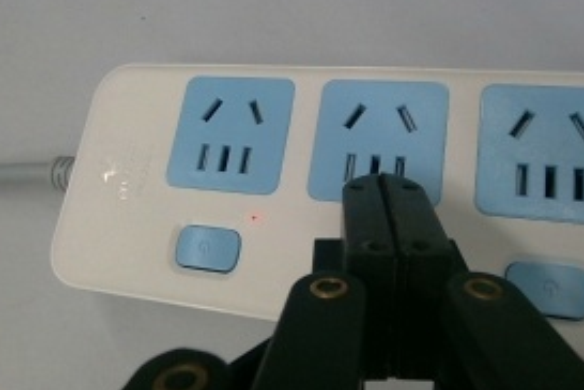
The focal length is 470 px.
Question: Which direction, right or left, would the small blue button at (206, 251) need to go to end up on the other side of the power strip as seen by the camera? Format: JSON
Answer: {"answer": "right"}

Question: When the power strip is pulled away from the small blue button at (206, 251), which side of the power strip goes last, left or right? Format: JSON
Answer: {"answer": "left"}

